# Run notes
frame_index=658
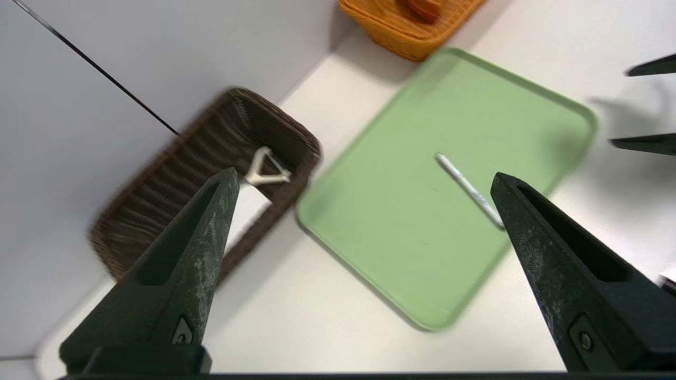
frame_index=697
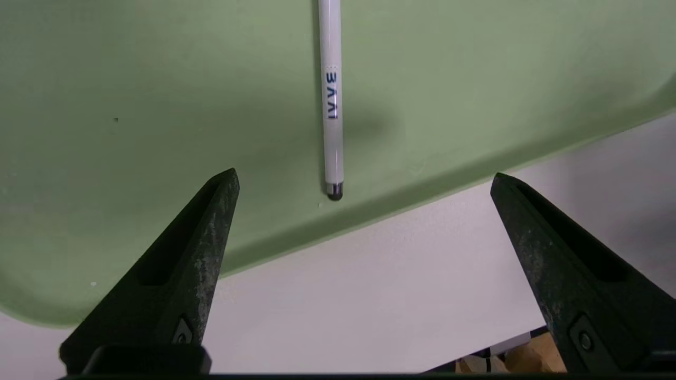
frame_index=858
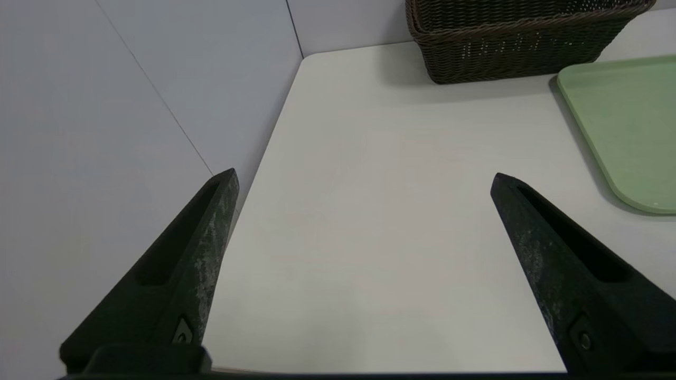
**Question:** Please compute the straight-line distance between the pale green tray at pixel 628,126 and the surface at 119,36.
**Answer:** Roughly 54.7cm

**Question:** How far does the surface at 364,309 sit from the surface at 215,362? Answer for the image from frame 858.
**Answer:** Roughly 14.9cm

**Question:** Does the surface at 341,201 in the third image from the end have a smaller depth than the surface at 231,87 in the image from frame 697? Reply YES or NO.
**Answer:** NO

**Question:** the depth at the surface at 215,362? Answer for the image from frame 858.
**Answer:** Roughly 31.8cm

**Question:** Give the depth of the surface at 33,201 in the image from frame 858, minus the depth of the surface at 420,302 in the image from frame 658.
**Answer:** -20.6cm

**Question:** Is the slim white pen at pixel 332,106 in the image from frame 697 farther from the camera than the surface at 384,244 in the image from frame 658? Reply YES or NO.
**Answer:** NO

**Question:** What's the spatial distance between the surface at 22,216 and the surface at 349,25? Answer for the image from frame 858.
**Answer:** Roughly 59.0cm

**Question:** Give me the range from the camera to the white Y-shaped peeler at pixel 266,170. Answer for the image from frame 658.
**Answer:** Roughly 53.4cm

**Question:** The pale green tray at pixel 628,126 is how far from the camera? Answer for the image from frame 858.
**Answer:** Roughly 40.1cm

